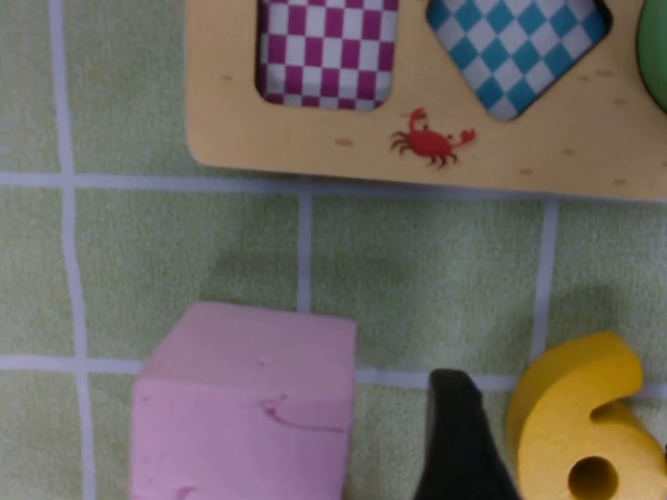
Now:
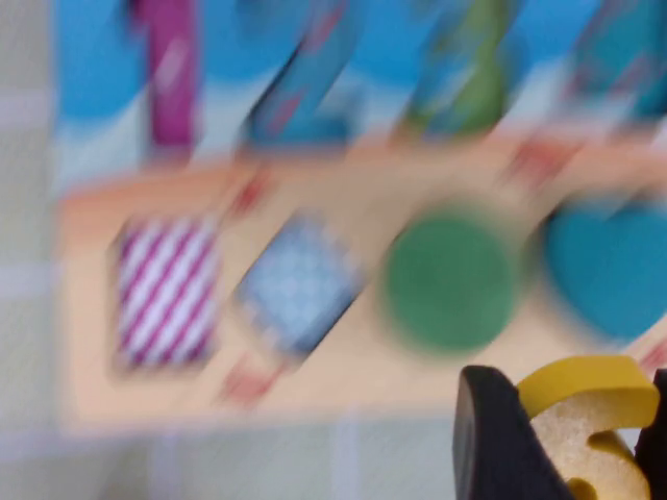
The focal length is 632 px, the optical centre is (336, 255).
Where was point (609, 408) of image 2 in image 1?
moved
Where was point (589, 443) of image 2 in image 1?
moved
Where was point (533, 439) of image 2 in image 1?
on the gripper
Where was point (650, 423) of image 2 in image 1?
on the gripper
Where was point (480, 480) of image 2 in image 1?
on the gripper
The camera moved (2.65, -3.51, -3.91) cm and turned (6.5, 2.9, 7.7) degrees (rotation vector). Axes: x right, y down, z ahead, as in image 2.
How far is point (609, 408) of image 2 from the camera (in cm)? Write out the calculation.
Same point in image 1: it moved, so can't triangulate
Depth: about 11.0 cm
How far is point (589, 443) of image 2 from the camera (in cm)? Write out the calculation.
Same point in image 1: it moved, so can't triangulate
Depth: about 11.1 cm
